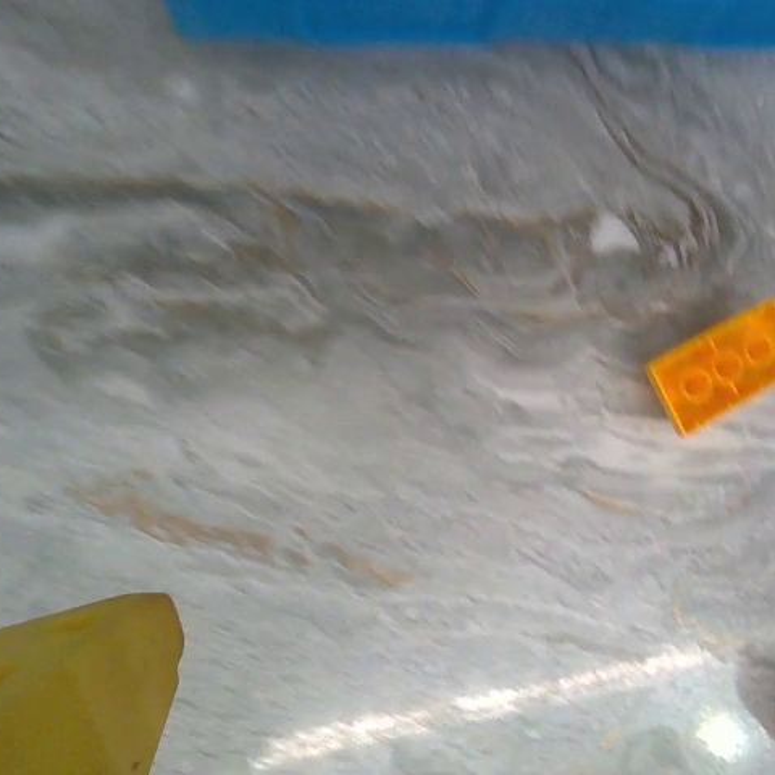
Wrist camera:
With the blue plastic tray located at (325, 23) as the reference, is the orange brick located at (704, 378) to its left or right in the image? Right.
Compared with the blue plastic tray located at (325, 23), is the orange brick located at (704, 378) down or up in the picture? Down.
